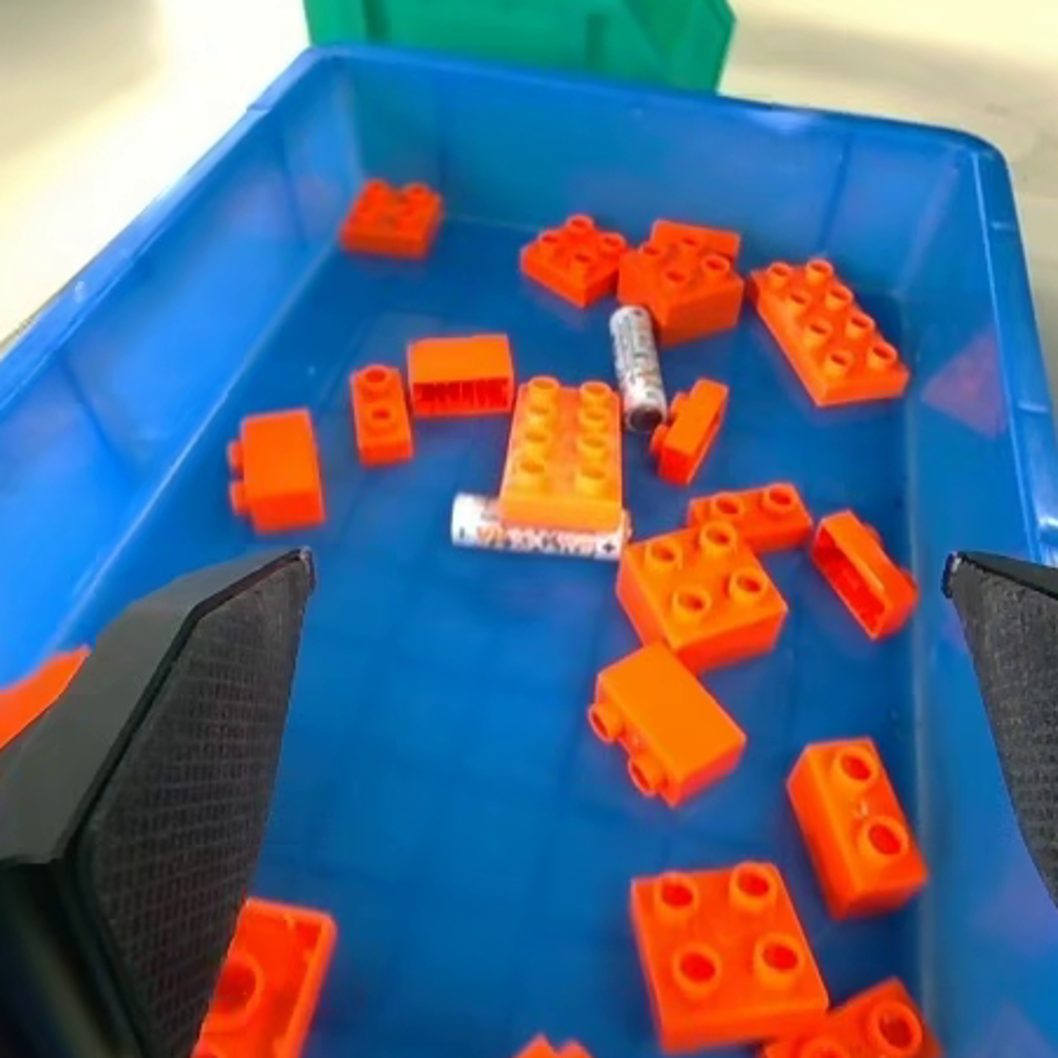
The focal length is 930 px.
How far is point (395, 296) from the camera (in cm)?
31.1
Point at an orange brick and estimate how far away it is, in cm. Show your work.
Location: (726, 958)
Opposite edges: (643, 972), (804, 937)
Size in pixels = √((804 − 643)² + (972 − 937)²) = 165 px
Physical size ≈ 3.0 cm
Depth = focal length × physical size ÷ size in pixels = 930 × 3.0 ÷ 165 = 16.9 cm
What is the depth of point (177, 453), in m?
0.255
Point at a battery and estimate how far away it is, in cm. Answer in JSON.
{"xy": [636, 367], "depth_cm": 27.2}
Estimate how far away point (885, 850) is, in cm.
17.9
